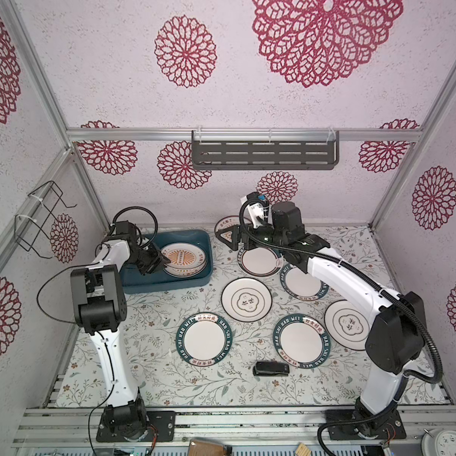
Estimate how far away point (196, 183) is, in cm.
113.4
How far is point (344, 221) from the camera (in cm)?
129.3
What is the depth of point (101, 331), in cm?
60.1
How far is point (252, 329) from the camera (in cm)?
94.2
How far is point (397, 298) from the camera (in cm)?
49.8
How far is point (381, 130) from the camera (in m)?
0.965
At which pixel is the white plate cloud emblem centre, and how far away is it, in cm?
(245, 300), 100.5 cm
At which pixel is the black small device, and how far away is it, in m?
(261, 368), 0.813 m
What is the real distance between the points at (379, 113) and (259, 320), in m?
0.783
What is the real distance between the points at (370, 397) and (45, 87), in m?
1.189
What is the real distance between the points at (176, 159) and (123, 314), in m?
0.650
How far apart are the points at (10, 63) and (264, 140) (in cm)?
73.0
